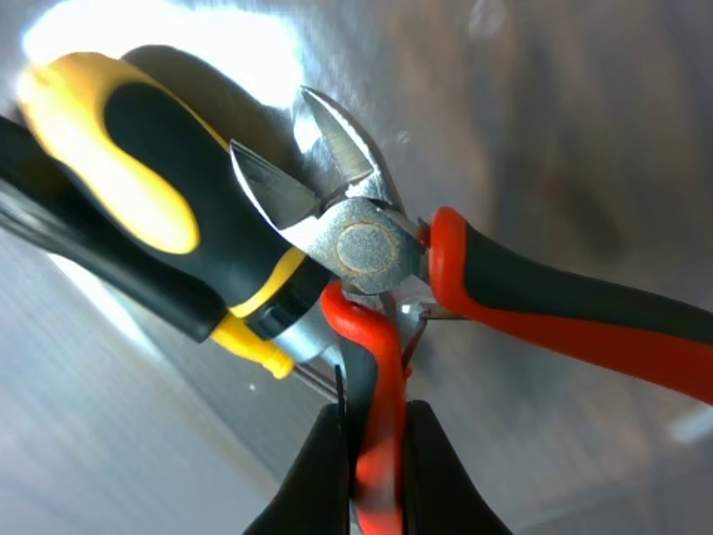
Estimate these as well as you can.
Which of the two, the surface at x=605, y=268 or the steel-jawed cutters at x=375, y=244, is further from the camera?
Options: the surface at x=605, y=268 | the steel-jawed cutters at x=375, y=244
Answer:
the surface at x=605, y=268
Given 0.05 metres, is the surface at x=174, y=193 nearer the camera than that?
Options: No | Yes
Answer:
No
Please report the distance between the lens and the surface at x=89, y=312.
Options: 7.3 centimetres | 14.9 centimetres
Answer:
14.9 centimetres
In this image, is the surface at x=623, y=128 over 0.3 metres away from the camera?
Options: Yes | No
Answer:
No
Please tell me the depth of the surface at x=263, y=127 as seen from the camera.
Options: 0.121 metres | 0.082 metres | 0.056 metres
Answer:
0.121 metres
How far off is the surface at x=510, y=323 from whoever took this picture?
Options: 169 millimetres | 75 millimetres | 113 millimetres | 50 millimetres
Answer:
75 millimetres
